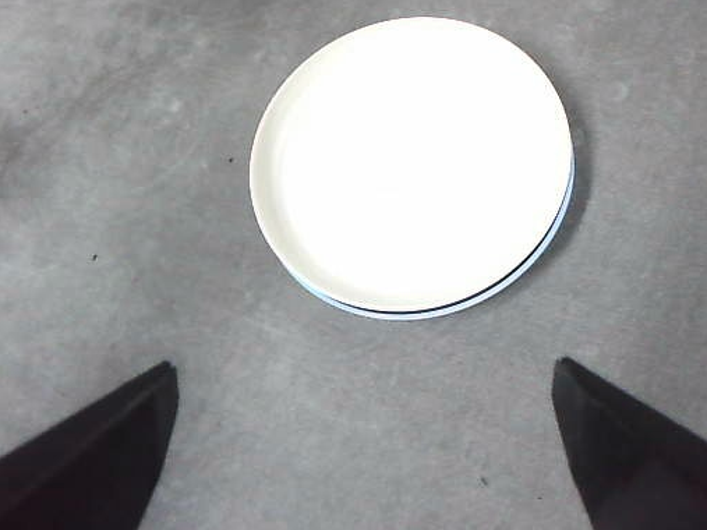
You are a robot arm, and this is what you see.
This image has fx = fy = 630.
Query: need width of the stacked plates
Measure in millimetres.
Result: Something like 208 millimetres.
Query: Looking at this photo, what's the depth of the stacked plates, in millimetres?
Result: Looks like 425 millimetres.
